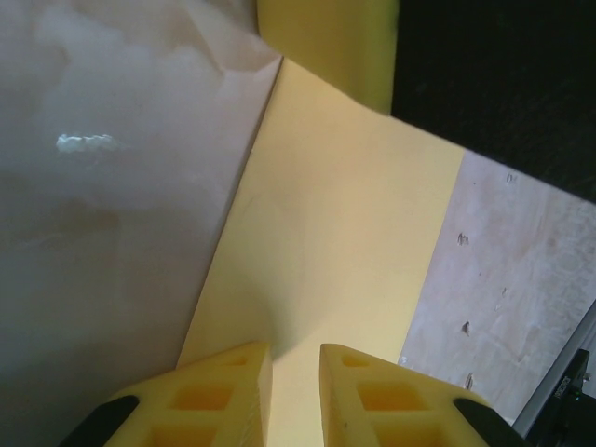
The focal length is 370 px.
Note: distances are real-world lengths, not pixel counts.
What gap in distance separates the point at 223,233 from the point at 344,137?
42mm

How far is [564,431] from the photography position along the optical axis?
36.8cm

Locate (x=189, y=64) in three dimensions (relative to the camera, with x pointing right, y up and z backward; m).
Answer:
(-0.019, 0.030, -0.068)

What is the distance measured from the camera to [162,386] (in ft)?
0.224

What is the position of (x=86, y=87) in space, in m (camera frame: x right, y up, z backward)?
(-0.033, 0.022, -0.058)

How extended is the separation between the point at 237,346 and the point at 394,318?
70 millimetres

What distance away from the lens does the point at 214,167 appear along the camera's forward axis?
2.99 inches

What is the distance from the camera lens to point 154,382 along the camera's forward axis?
0.229ft

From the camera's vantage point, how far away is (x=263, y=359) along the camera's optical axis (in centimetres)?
8.1

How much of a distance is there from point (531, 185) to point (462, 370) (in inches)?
4.41

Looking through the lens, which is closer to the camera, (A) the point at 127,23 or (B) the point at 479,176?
(A) the point at 127,23

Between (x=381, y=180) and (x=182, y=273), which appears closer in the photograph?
(x=182, y=273)

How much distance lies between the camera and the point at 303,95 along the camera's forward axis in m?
0.087

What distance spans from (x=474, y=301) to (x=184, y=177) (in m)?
0.168

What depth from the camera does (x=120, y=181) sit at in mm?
65

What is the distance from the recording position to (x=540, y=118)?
3.7 cm

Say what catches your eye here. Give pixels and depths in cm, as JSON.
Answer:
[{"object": "paper", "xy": [345, 234], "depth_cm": 10.6}]

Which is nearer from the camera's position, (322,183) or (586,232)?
(322,183)
